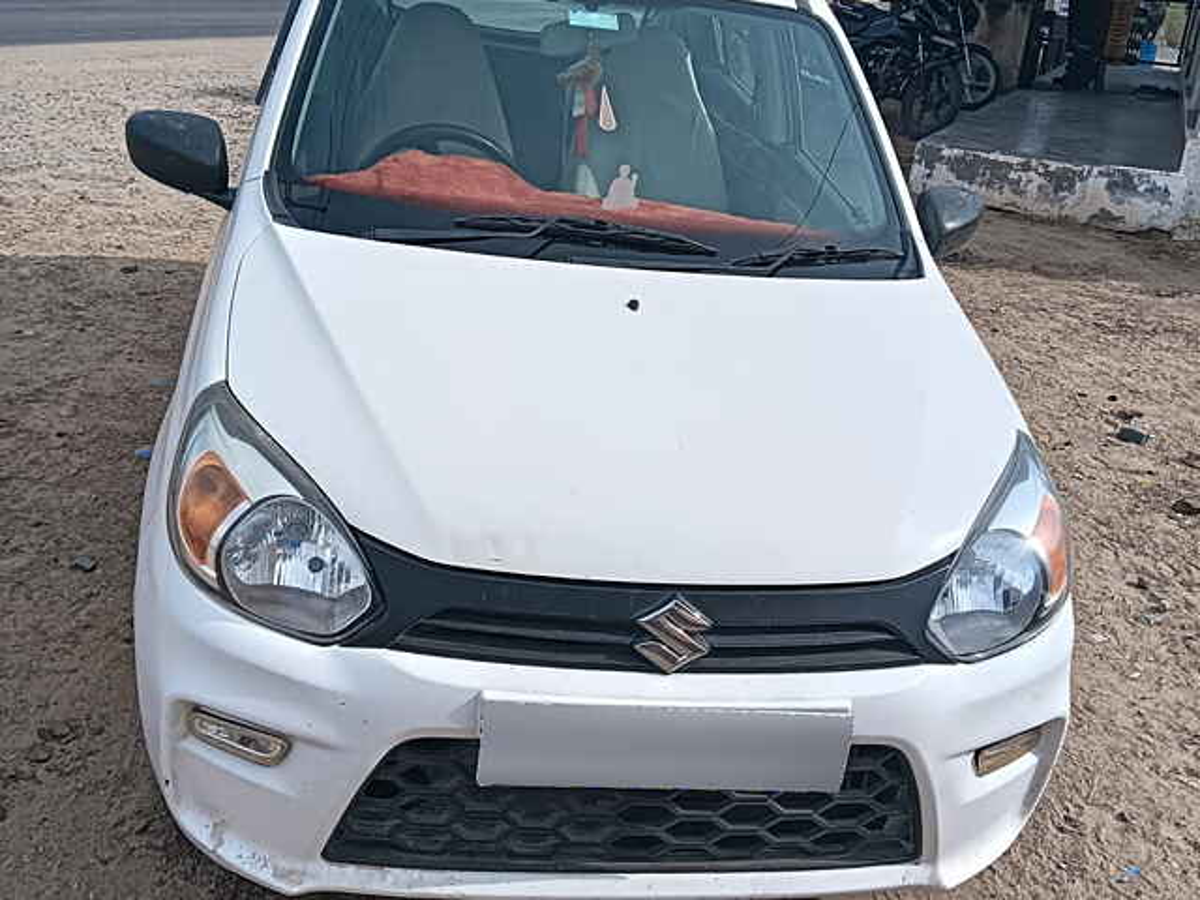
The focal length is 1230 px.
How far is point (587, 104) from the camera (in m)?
3.02
